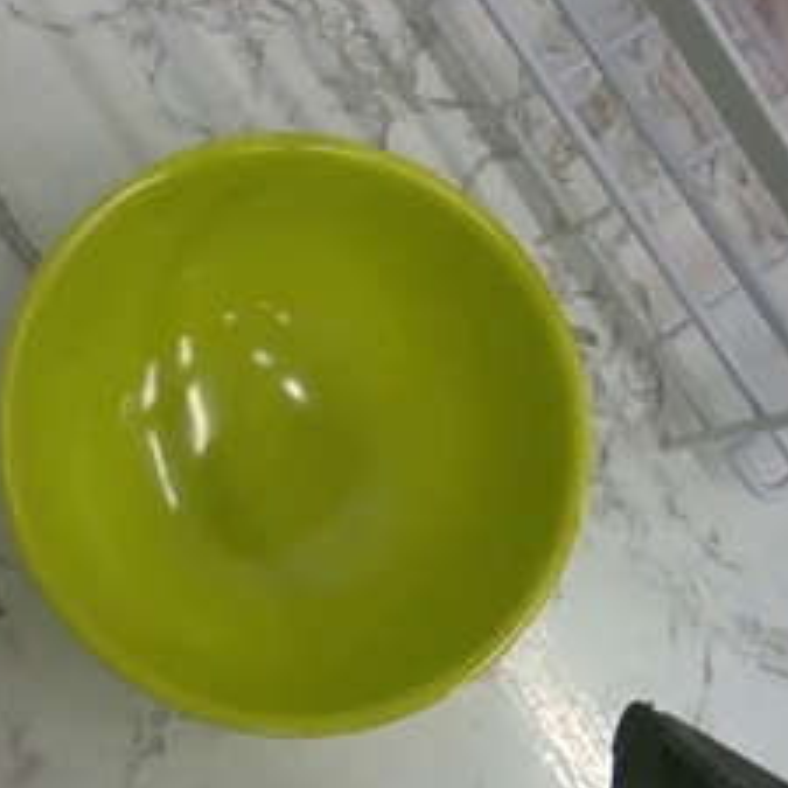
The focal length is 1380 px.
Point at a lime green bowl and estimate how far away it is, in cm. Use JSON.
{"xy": [292, 432], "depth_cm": 29.6}
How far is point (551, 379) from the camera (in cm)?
25.8
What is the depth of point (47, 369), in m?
0.26
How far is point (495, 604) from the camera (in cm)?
25.5
